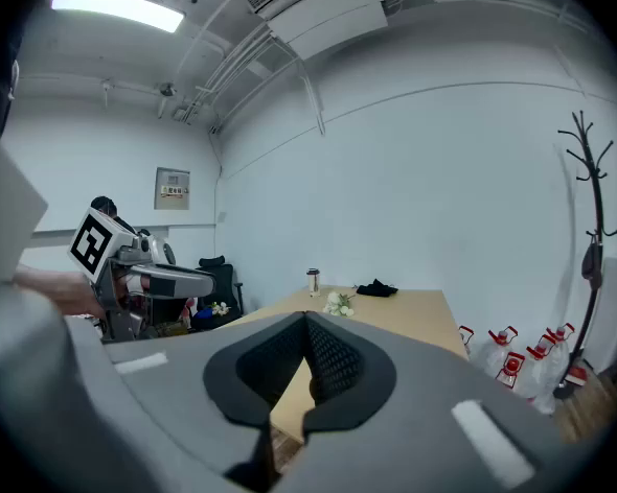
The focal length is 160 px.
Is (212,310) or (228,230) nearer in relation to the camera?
(212,310)

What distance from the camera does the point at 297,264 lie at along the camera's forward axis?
1470 millimetres

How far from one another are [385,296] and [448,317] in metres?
0.402

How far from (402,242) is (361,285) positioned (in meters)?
0.420

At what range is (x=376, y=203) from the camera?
40.72 inches

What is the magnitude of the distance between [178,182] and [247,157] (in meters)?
1.109

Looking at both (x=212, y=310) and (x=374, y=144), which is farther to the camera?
(x=212, y=310)

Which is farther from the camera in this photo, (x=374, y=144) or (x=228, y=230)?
(x=228, y=230)

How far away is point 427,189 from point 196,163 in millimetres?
2916

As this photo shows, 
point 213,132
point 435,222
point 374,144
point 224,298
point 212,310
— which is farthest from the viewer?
point 213,132

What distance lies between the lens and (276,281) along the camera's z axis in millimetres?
1653

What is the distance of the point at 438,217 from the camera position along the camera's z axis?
820mm

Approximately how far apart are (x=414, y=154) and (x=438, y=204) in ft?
1.238

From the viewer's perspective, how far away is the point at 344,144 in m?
1.115

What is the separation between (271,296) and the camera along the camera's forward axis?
1.719 metres

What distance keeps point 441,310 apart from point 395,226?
23.24 inches

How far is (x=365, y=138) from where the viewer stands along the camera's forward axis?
101.8 cm

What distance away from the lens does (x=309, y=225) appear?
4.479 ft

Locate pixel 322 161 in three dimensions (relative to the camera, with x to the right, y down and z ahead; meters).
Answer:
(0.120, -0.725, 1.237)

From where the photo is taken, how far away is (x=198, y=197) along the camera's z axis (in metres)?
2.056

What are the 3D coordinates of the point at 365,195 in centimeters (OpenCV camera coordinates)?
(41.4, -36.7, 107.4)

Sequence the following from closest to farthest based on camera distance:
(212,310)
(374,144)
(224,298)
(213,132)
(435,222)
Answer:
(435,222) < (374,144) < (212,310) < (224,298) < (213,132)

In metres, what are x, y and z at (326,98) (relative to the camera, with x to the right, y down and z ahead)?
(0.170, -1.385, 1.135)
